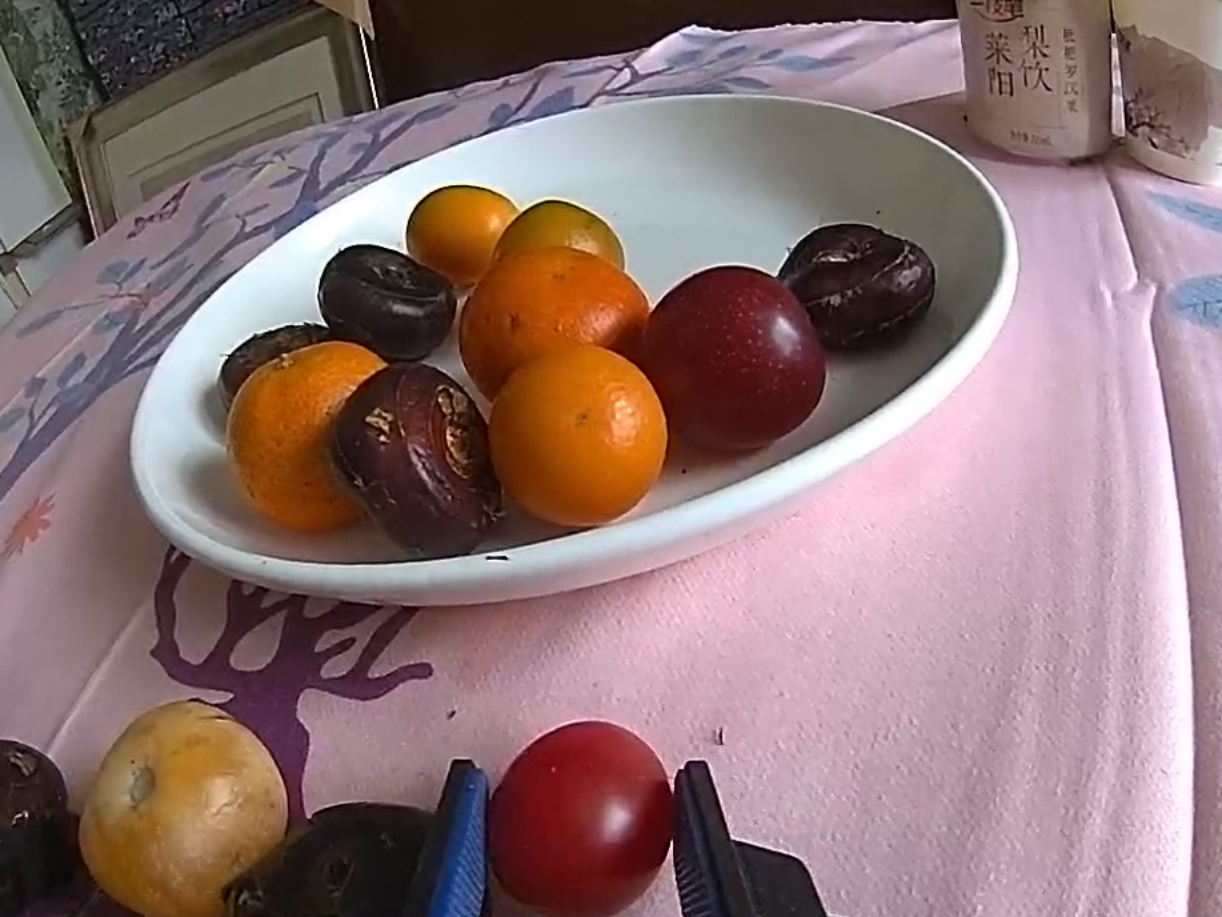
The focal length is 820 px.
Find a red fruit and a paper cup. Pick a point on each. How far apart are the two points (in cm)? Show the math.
Red fruit: at (736, 365), depth ≈ 15.6 cm
Paper cup: at (1173, 107), depth ≈ 20.8 cm
Difference in the image plane ≈ 23.2 cm
Depth difference = 20.8 - 15.6 = 5.2 cm
Straight-line distance = √(difference in the image plane² + depth difference²) = √(23.2² + 5.2²) = 23.8 cm
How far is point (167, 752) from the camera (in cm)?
13.4
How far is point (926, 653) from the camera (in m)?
0.142
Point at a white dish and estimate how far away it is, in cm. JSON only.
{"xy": [692, 179], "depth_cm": 27.8}
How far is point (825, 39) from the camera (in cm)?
40.1
